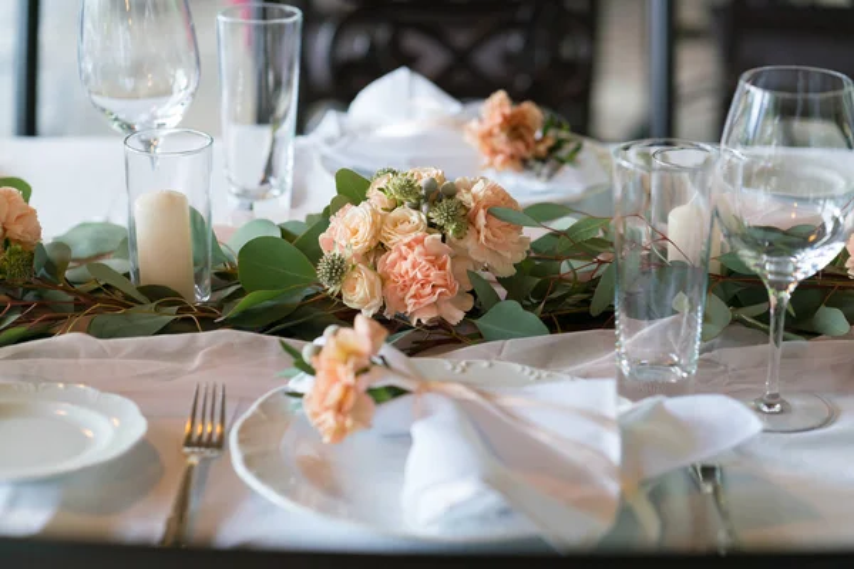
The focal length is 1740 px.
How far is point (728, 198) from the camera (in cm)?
116.8
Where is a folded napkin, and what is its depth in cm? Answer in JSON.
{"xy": [545, 453], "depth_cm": 105.8}
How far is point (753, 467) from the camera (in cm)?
114.5
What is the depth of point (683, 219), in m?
1.148
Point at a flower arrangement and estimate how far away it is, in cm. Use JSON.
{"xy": [419, 245], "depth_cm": 128.0}
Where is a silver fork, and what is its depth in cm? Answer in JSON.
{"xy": [195, 453], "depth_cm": 113.5}
